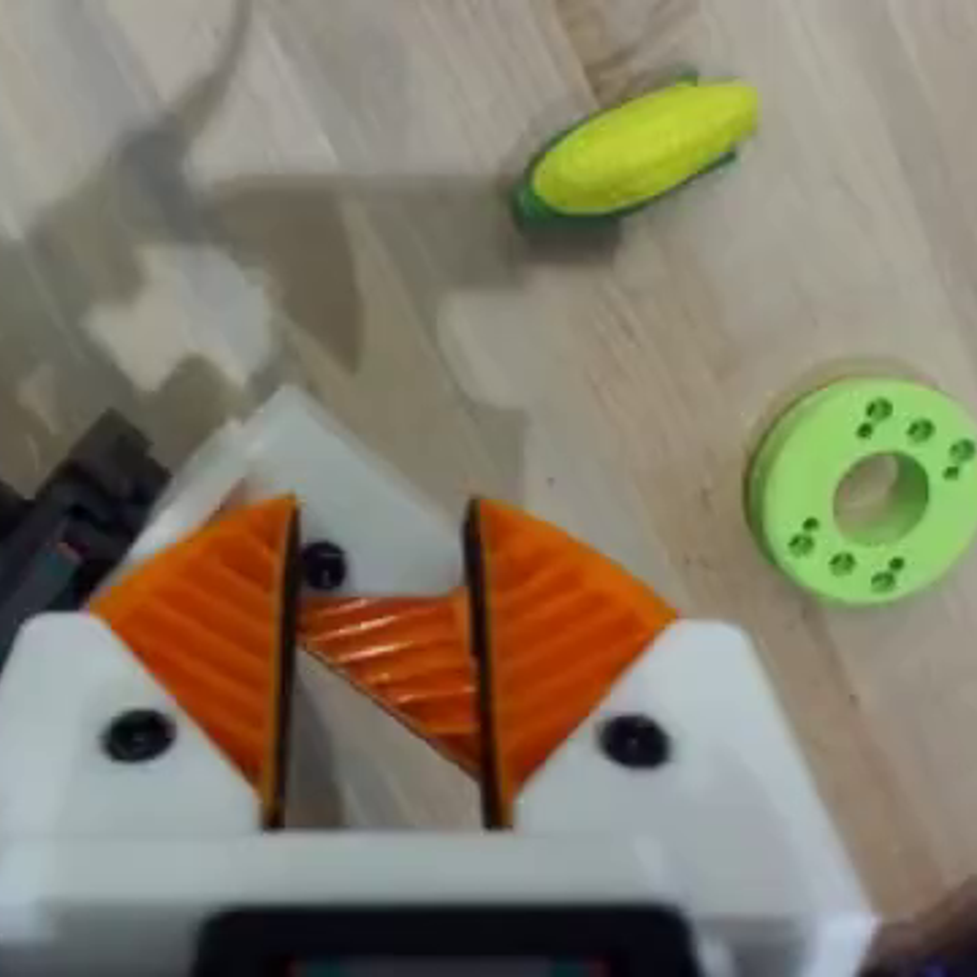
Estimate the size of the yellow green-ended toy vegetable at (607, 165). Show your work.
Real size ≈ 9.1 cm
Edges: (516, 214), (756, 87)
Size in the image = √((756 - 516)² + (214 - 87)²) = 272 px
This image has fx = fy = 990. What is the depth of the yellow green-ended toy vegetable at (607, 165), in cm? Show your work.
Distance = focal length · real size / size in the image = 990 · 9.1 / 272 = 33.1 cm
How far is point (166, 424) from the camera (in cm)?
37.5
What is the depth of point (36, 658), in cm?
13.9
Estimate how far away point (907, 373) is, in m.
0.39
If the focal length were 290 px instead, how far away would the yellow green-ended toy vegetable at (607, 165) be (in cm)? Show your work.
Distance = focal length · real size / size in the image = 290 · 9.1 / 272 = 9.7 cm
